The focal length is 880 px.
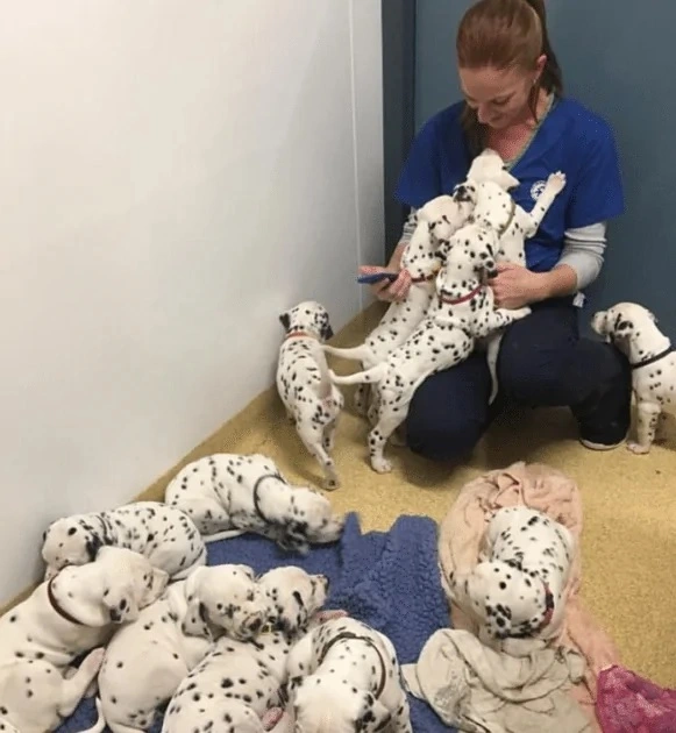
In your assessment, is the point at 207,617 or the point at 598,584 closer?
the point at 207,617

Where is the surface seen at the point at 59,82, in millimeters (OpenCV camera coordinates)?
(-646, -661, 2055)

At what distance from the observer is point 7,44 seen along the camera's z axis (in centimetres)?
191

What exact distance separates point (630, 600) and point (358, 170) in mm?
1828

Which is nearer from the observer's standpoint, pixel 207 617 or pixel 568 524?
pixel 207 617

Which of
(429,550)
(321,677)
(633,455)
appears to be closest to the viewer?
(321,677)

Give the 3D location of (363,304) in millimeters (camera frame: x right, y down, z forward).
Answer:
(107, -260, 3693)

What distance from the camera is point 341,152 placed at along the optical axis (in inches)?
127

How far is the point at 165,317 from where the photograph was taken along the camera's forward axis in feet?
8.54

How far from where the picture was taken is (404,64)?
10.6 ft

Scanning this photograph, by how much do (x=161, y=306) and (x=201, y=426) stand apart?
0.50m

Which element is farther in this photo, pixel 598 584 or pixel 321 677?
pixel 598 584

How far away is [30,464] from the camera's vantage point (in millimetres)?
2277

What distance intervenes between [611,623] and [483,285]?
3.37 ft

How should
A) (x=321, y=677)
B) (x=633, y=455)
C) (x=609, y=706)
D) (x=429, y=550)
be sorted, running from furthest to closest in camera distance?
(x=633, y=455), (x=429, y=550), (x=609, y=706), (x=321, y=677)

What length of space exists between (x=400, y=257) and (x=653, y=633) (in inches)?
55.2

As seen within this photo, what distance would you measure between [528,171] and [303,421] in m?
1.05

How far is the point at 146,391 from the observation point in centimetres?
260

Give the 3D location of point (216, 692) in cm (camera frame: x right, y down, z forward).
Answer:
(-26, 70, 191)

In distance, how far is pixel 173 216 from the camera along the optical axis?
8.25ft

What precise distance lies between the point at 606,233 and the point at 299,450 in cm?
134

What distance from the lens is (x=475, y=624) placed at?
227 centimetres

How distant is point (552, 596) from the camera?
6.93 ft
